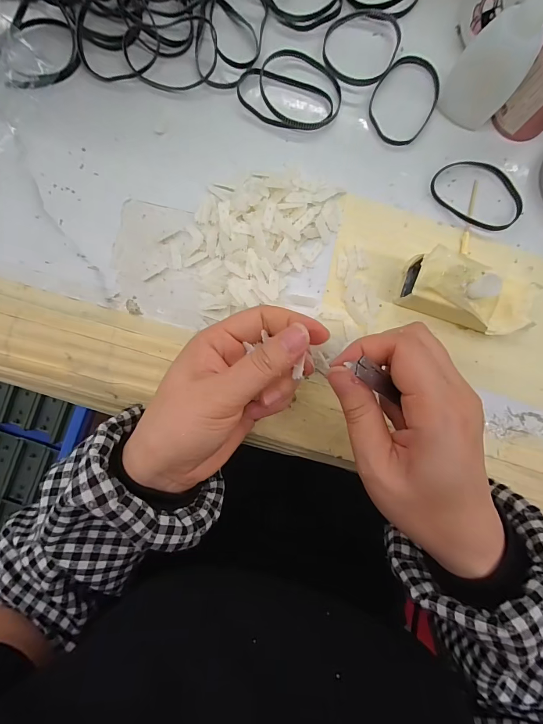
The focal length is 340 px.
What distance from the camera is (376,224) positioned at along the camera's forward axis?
259mm

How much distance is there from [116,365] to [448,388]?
21.6cm

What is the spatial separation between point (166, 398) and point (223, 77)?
24.4 centimetres

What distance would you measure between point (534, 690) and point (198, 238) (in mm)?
358

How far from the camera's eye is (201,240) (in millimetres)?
251

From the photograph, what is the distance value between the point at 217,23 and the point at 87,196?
16.6 centimetres

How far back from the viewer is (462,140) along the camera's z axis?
0.261 meters

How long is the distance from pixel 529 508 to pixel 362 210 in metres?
0.229

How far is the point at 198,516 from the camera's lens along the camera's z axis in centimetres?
20.8

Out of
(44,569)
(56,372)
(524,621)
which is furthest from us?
(56,372)

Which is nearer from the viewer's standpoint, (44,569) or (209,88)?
(44,569)

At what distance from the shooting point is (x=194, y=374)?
188 millimetres

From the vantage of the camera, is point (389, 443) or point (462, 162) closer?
point (389, 443)

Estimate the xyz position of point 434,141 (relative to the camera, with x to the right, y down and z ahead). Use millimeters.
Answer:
(125, -170, 259)

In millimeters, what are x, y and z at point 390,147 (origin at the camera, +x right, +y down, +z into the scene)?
(92, -166, 260)

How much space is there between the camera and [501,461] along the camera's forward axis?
25.5 cm

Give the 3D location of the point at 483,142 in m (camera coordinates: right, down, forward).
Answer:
(0.165, -0.171, 0.262)

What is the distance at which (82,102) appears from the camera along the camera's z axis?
10.09 inches

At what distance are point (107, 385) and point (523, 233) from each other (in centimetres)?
33.5

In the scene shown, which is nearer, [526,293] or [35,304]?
[526,293]

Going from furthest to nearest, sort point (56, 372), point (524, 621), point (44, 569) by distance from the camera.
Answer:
1. point (56, 372)
2. point (44, 569)
3. point (524, 621)

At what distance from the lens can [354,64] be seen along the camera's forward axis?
0.835 feet

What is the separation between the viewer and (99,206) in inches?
10.07
